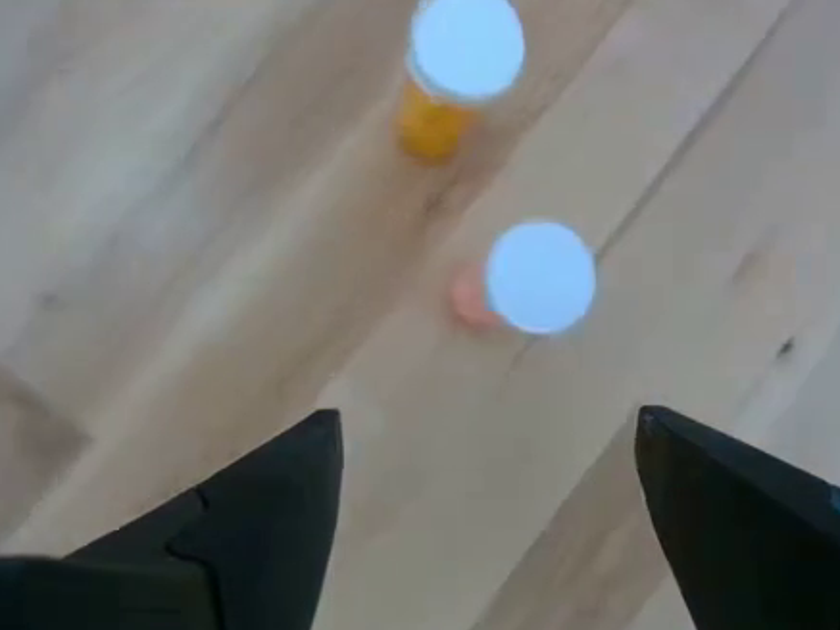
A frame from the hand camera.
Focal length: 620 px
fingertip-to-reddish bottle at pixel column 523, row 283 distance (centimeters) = 4.4
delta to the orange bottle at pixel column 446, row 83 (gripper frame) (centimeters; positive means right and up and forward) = (-0.7, 5.9, 5.2)
